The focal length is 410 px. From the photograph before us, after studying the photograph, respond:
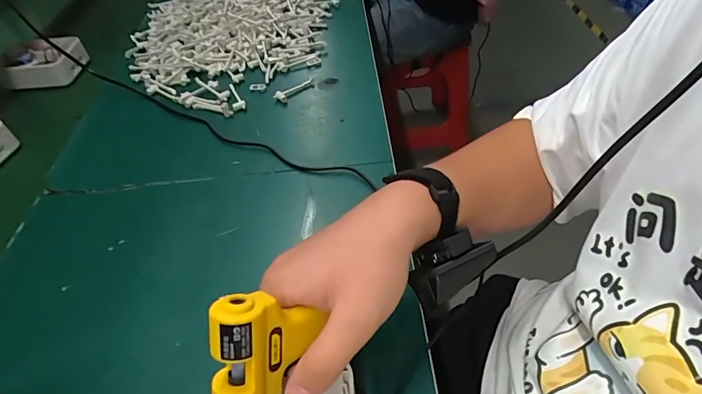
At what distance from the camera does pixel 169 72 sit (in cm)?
65.8

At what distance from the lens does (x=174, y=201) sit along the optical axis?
483 millimetres

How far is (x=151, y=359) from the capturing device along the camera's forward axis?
0.359 m

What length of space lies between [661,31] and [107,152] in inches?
22.93

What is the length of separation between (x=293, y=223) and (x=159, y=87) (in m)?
0.363

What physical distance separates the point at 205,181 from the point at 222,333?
321 millimetres

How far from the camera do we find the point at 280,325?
244 millimetres

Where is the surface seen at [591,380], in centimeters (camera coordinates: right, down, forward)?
(18.6, 14.2, 31.6)

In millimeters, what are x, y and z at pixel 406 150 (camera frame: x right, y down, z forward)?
(191, -160, 1402)

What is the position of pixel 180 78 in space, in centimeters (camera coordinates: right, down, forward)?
(-27.0, -18.8, 64.8)

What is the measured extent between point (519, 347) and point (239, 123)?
1.457 feet

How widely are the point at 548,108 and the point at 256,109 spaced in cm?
38.9

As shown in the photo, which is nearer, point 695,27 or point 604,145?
point 695,27

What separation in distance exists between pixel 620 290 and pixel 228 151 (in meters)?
0.442

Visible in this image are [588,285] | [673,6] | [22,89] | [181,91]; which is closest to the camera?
[673,6]

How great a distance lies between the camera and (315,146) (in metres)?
0.553

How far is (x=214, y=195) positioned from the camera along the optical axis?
49.2 centimetres

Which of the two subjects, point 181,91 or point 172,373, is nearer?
point 172,373

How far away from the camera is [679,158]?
9.67 inches

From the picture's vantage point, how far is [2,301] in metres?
0.403

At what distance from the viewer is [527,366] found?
1.188 feet

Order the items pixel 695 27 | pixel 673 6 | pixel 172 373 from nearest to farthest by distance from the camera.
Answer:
1. pixel 695 27
2. pixel 673 6
3. pixel 172 373

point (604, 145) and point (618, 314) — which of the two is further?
point (604, 145)
